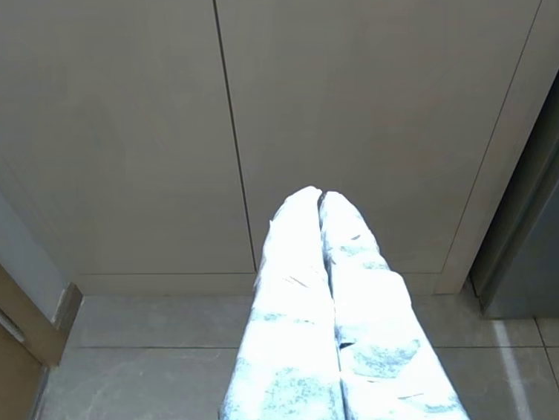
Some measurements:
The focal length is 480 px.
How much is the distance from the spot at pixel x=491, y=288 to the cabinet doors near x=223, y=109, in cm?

About 74.5cm apart.

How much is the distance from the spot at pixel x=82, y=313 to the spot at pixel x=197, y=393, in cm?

About 42.1cm apart.

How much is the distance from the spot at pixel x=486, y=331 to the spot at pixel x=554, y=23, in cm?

About 76.1cm apart.

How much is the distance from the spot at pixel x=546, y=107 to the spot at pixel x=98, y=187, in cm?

About 86.9cm apart.

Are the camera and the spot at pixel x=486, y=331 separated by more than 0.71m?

Yes.

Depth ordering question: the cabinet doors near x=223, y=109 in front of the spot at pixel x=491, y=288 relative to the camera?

Yes.

